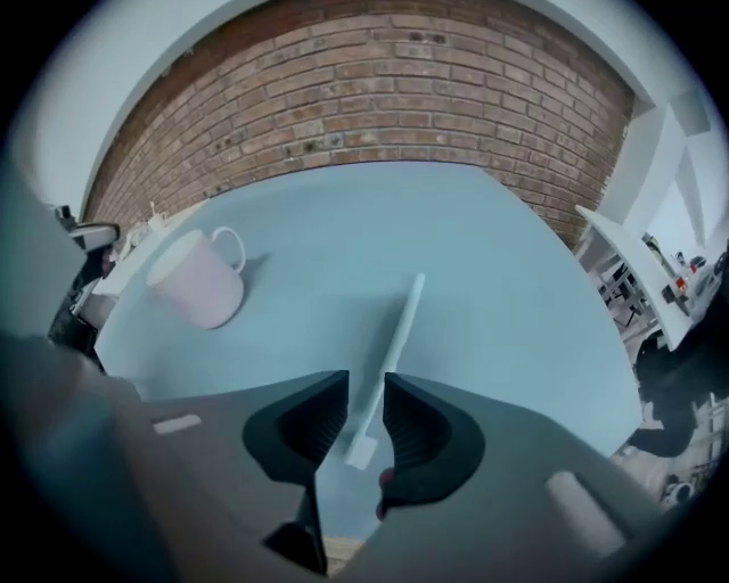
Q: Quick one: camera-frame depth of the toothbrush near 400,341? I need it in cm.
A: 13.9 centimetres or so.
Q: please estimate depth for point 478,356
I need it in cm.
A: I'd estimate 12.2 centimetres.
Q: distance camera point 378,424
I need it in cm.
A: About 10.2 centimetres from the camera.
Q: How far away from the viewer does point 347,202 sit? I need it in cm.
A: Estimated at 31.8 centimetres.
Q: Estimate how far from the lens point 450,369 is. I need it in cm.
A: The camera is 11.9 centimetres from point 450,369.
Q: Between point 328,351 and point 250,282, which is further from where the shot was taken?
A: Point 250,282, I'd say.
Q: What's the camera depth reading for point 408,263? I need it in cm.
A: Around 19.5 centimetres.
